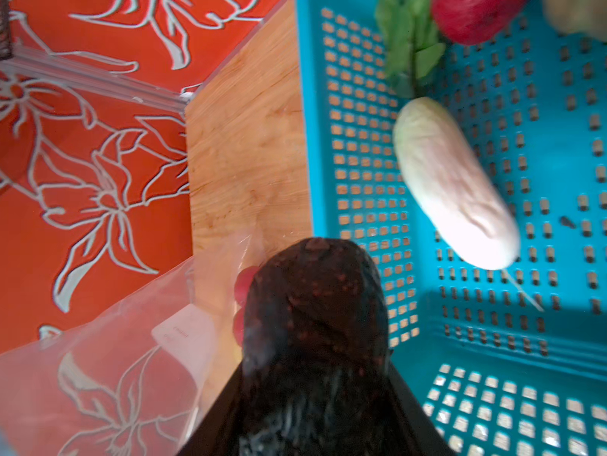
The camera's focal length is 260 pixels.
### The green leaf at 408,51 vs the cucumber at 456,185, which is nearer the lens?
The cucumber.

